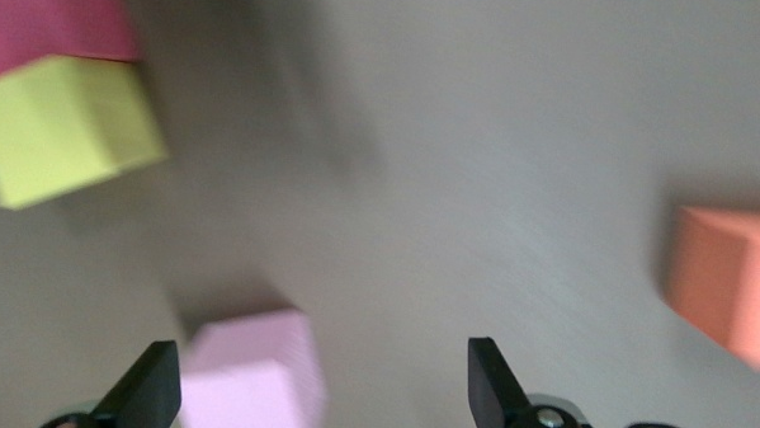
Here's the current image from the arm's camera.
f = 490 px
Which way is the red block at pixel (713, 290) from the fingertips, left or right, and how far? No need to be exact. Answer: Right by 201 mm.
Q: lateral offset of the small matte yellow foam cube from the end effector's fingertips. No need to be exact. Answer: Left by 133 mm.
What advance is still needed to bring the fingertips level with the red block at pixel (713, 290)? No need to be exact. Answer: ~91 mm.
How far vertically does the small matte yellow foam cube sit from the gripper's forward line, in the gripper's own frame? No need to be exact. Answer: Up by 71 mm.
